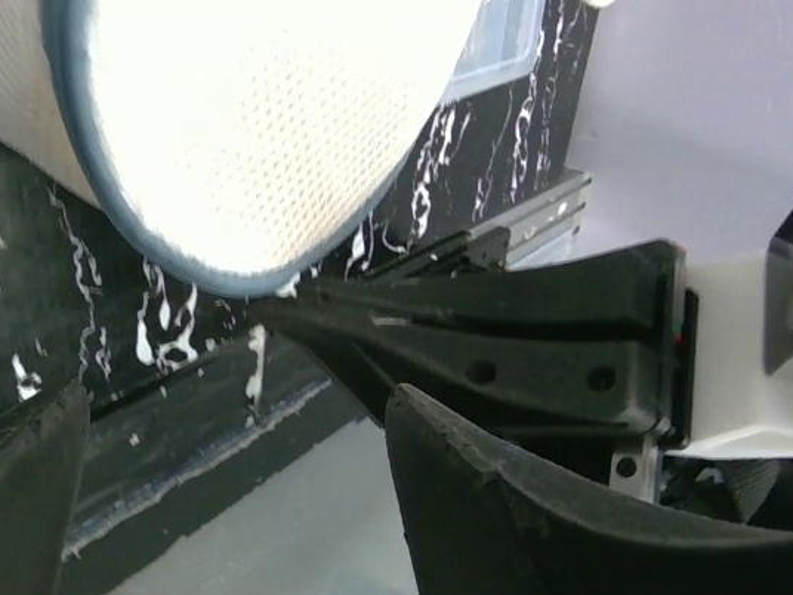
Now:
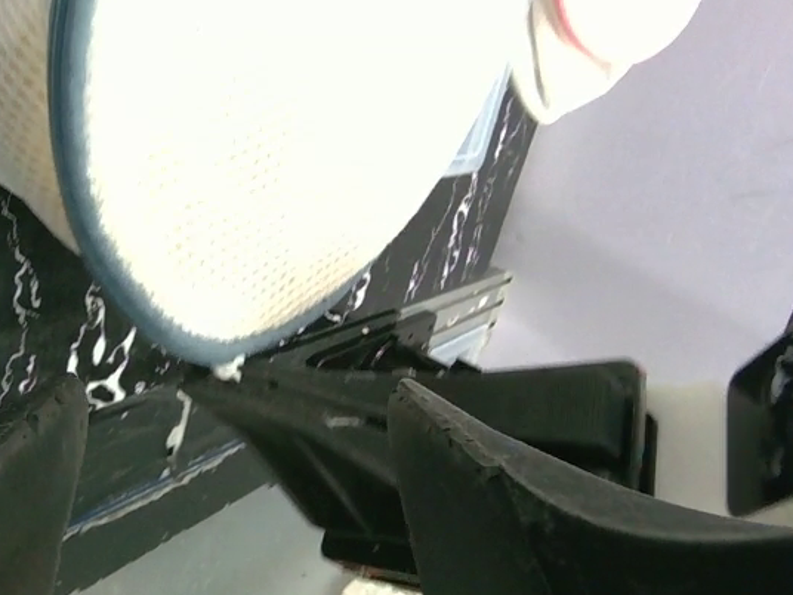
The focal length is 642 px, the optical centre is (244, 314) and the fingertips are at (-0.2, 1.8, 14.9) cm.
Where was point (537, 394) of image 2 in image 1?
[571, 281]
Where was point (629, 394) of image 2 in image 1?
[663, 272]
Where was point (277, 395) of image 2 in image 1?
[330, 306]
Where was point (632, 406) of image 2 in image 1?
[666, 282]
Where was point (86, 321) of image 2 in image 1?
[147, 289]
